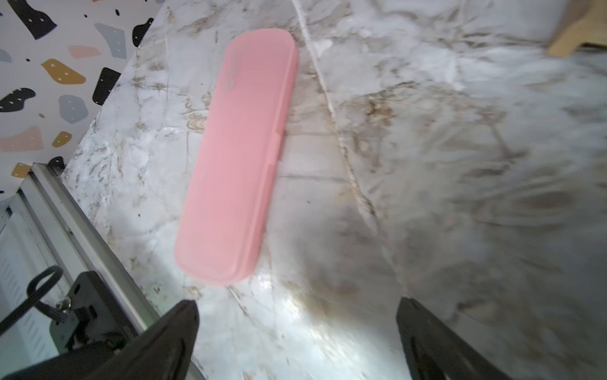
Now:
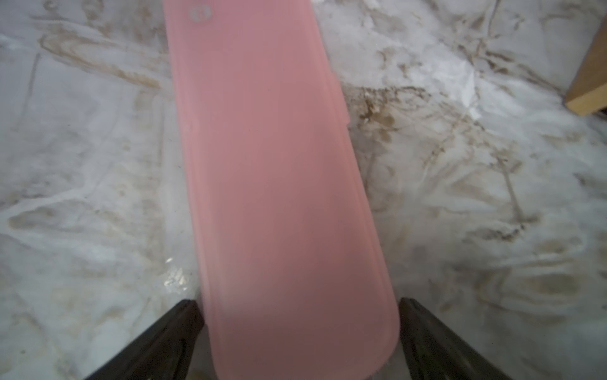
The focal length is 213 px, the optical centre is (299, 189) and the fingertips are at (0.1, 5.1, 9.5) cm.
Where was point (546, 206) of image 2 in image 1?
[534, 141]
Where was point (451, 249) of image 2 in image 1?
[448, 188]
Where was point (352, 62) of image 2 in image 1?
[357, 79]
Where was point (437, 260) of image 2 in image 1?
[438, 198]
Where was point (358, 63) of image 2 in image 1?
[361, 79]
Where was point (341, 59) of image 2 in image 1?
[349, 80]
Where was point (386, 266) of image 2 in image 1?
[398, 209]
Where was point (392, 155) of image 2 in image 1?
[394, 134]
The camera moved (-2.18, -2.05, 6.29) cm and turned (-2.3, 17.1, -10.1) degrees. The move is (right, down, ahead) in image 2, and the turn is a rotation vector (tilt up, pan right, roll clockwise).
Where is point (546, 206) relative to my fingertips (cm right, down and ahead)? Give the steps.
Match in image 1: (534, 141)
Lens distortion: small
With the camera's turn undone = (534, 141) rotated by (2.3, -17.1, 10.1) degrees = (430, 172)
Parallax in x = 430 - 546 = -116 px
Pixels from centre = 430 - 299 = 131 px
Depth = (focal length * move right - pixels from centre * move ahead) / parallax = (213 * (-2.18) - 131 * 6.29) / (-116) = (-464.34 - 823.99) / (-116) = -1288.33 / (-116) = 11.1 cm
Right of the camera = (x - centre x) * depth / focal length = (546 - 299) * 11.1 / 213 = 12.9 cm
Down from the camera = (y - centre y) * depth / focal length = (206 - 189) * 11.1 / 213 = 0.9 cm
From the fingertips = (right, down, depth) - fingertips = (12.9, 0.9, 11.1) - (0.1, 5.1, 9.5) = (12.8, -4.2, 1.6) cm
If I closed now, would that point be between the fingertips? no
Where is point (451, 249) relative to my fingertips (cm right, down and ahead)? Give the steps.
Match in image 1: (448, 188)
Lens distortion: small
With the camera's turn undone = (448, 188) rotated by (2.3, -17.1, 10.1) degrees = (367, 198)
Parallax in x = 367 - 451 = -84 px
Pixels from centre = 367 - 299 = 68 px
Depth = (focal length * move right - pixels from centre * move ahead) / parallax = (213 * (-2.18) - 68 * 6.29) / (-84) = (-464.34 - 427.72) / (-84) = -892.06 / (-84) = 10.6 cm
Right of the camera ~ 7.6 cm
Down from the camera ~ 2.8 cm
From the fingertips = (right, down, depth) - fingertips = (7.6, 2.8, 10.6) - (0.1, 5.1, 9.5) = (7.5, -2.3, 1.1) cm
If I closed now, would that point be between the fingertips? no
